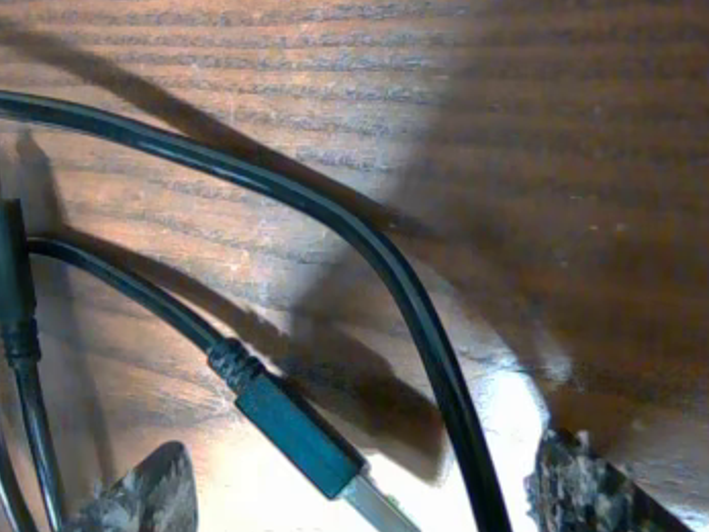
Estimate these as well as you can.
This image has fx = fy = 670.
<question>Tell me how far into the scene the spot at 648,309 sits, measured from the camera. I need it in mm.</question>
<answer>Approximately 81 mm.</answer>
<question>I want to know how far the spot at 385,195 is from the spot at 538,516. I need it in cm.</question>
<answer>Approximately 5.0 cm.</answer>
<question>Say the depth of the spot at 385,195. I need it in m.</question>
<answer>Approximately 0.092 m.</answer>
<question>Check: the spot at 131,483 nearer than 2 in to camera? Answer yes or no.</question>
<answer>No.</answer>
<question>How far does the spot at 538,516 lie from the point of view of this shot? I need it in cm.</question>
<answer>Approximately 9.3 cm.</answer>
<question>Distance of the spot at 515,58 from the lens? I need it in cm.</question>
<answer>Approximately 7.9 cm.</answer>
